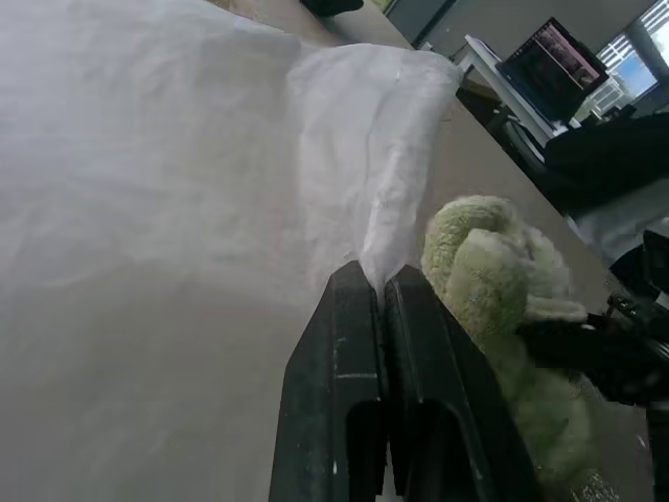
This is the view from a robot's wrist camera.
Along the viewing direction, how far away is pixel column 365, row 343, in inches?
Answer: 2.6
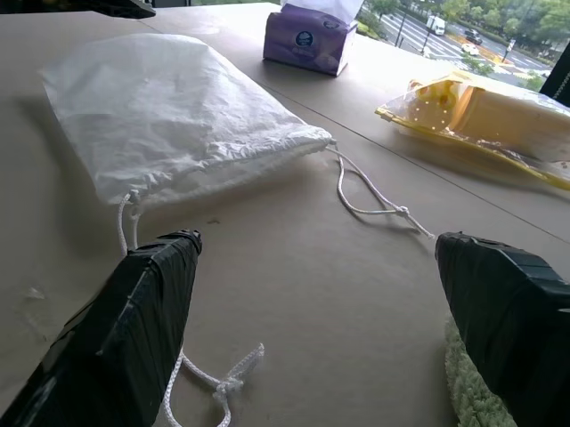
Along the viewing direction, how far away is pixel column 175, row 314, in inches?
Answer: 3.2
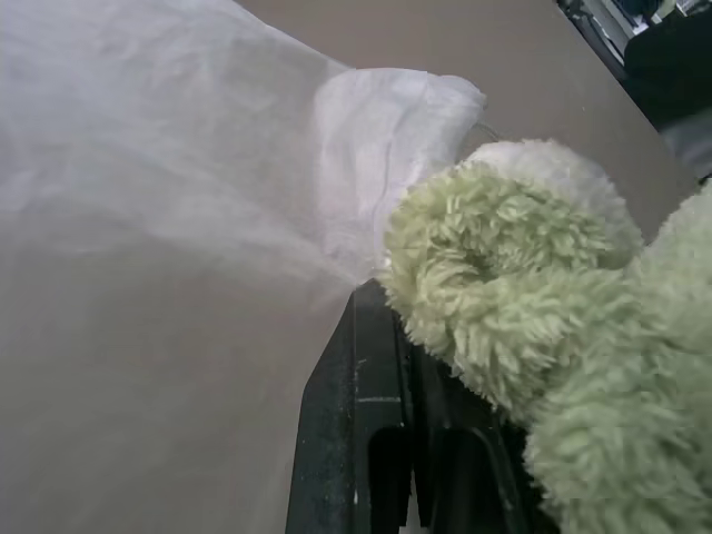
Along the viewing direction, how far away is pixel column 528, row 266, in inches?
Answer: 2.5
